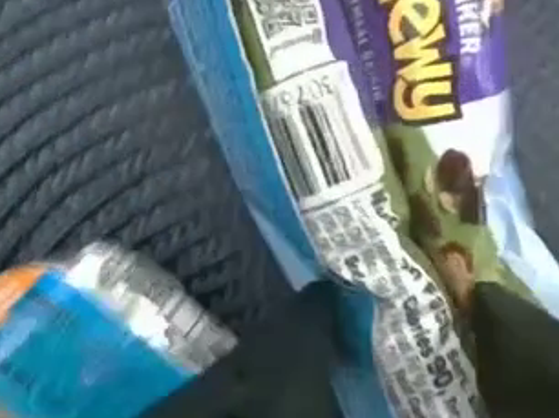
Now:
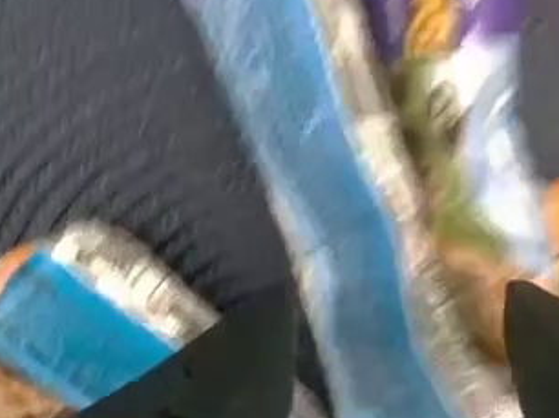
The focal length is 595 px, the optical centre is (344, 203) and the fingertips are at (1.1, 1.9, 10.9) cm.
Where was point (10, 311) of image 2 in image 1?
[17, 346]
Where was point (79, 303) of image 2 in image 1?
[100, 339]
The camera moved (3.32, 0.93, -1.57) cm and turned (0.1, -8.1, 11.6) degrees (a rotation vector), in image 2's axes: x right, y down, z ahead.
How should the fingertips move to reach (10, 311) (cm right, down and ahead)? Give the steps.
Same point in image 1: (17, 346)
Lens distortion: small
Corrected for the turn = (17, 346) rotated by (-0.1, 8.1, -11.6) degrees = (151, 389)
Parallax in x = 151 − 10 = 141 px
Pixels from centre = 151 − 344 = -193 px
Depth = (focal length × move right − pixels from centre × move ahead) / parallax = (595 × 3.32 − (-193) × (-1.57)) / 141 = (1975.4 − 303.01) / 141 = 1672.39 / 141 = 11.9 cm
Right of the camera = (x − centre x) × depth / focal length = (10 − 344) × 11.9 / 595 = -6.7 cm
Down from the camera = (y − centre y) × depth / focal length = (311 − 203) × 11.9 / 595 = 2.2 cm
Offset = (right, down, depth) − fingertips = (-6.7, 2.2, 11.9) − (1.1, 1.9, 10.9) = (-7.8, 0.3, 1.0) cm
Would the fingertips close on that exact spot? no
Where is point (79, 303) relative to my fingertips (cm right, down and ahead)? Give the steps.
Same point in image 1: (100, 339)
Lens distortion: small
Corrected for the turn = (100, 339) rotated by (-0.1, 8.1, -11.6) degrees = (223, 370)
Parallax in x = 223 − 79 = 144 px
Pixels from centre = 223 − 344 = -121 px
Depth = (focal length × move right − pixels from centre × move ahead) / parallax = (595 × 3.32 − (-121) × (-1.57)) / 144 = (1975.4 − 189.97) / 144 = 1785.43 / 144 = 12.4 cm
Right of the camera = (x − centre x) × depth / focal length = (79 − 344) × 12.4 / 595 = -5.5 cm
Down from the camera = (y − centre y) × depth / focal length = (303 − 203) × 12.4 / 595 = 2.1 cm
Offset = (right, down, depth) − fingertips = (-5.5, 2.1, 12.4) − (1.1, 1.9, 10.9) = (-6.6, 0.2, 1.5) cm
Would the fingertips close on that exact spot? no
